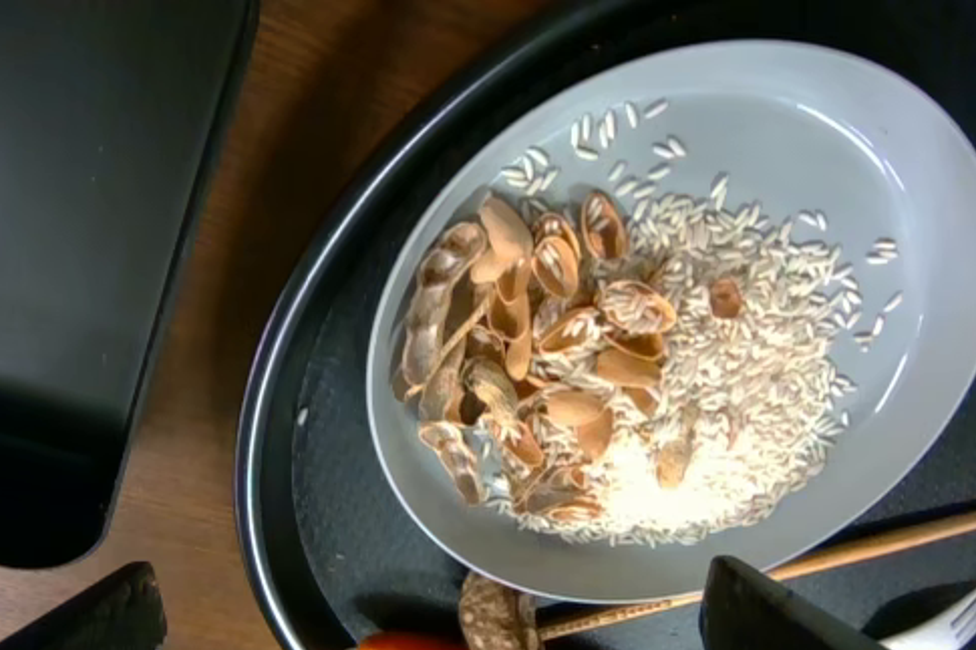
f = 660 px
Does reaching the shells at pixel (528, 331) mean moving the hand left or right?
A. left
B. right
B

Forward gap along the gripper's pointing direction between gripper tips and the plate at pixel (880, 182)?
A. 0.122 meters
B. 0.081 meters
A

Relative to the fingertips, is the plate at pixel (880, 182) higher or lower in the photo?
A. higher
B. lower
A

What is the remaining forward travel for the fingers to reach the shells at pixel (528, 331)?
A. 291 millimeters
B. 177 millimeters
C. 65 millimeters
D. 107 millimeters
D

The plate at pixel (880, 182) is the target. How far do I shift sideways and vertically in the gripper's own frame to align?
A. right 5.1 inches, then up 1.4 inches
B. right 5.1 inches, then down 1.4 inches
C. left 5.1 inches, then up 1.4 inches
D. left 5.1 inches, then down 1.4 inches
A

